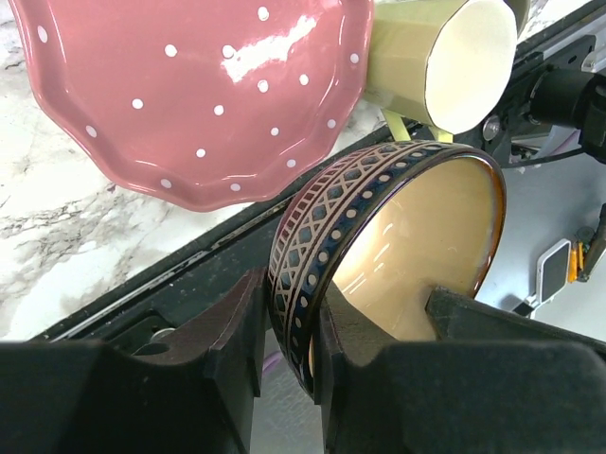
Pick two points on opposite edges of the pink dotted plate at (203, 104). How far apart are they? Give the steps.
Physical span ≈ 18.4 cm
Edge pixels: (41, 105), (353, 105)
Span in the image = 353 - 41 = 312 px
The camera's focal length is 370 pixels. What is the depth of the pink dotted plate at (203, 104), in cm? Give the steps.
Distance from the camera = focal length · physical span / span in the image = 370 · 18.4 / 312 = 21.8 cm
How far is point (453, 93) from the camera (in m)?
0.26
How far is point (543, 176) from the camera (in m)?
0.57
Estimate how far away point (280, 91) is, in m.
0.24
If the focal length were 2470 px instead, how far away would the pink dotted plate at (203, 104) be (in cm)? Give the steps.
Distance from the camera = focal length · physical span / span in the image = 2470 · 18.4 / 312 = 145.7 cm
